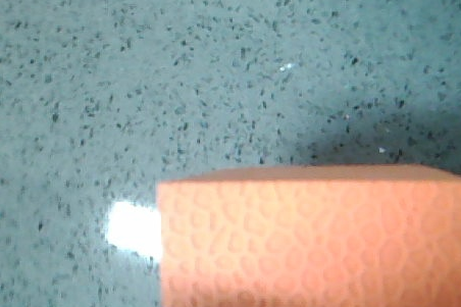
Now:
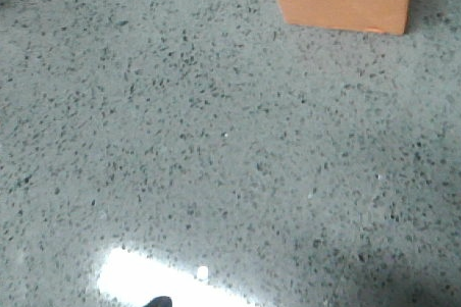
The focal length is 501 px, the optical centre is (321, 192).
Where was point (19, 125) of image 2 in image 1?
out of view
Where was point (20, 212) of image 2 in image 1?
out of view
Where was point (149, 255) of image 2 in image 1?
out of view
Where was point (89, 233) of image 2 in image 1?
out of view
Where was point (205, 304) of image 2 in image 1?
out of view
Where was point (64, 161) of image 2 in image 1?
out of view
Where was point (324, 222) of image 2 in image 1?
out of view
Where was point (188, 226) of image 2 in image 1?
out of view
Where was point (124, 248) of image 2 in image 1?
out of view
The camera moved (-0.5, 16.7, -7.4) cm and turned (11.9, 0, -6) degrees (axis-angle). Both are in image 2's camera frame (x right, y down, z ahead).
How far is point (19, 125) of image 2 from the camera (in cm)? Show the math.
Match in image 1: out of view, so can't triangulate
Estimated depth: about 25.9 cm
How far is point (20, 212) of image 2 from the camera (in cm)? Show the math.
Match in image 1: out of view, so can't triangulate
Estimated depth: about 25.2 cm
